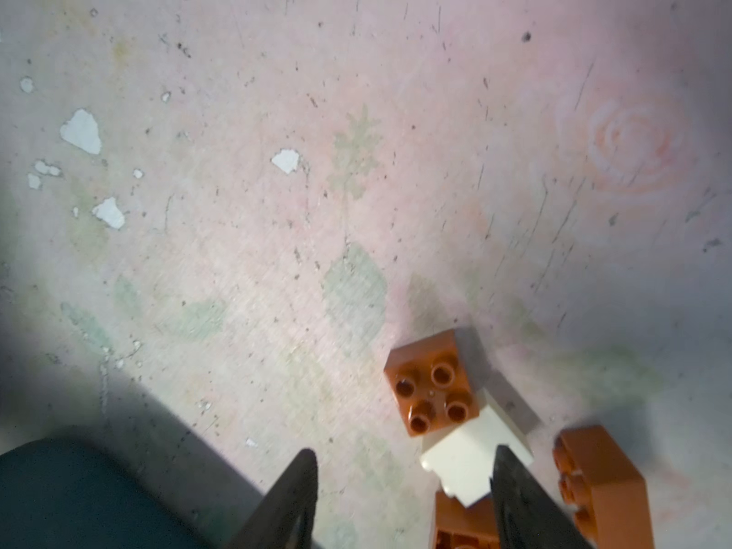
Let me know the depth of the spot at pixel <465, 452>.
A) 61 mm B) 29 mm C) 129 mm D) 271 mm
C
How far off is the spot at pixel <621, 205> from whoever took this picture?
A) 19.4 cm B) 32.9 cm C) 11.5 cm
C
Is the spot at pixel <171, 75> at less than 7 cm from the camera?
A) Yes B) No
B
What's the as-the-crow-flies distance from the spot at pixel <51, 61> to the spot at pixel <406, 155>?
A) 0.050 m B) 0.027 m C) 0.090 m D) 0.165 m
D
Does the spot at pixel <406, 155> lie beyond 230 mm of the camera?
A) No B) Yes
A
